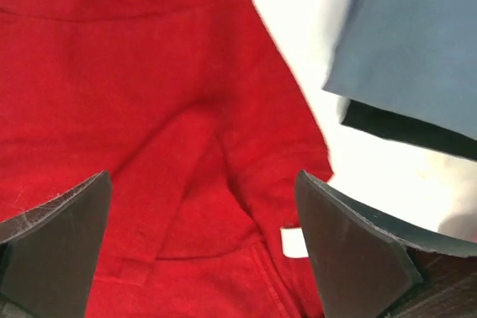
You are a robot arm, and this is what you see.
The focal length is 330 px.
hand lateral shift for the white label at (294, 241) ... Right by 84 mm.
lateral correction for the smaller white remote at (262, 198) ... No smaller white remote visible.
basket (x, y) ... Can't see any basket.
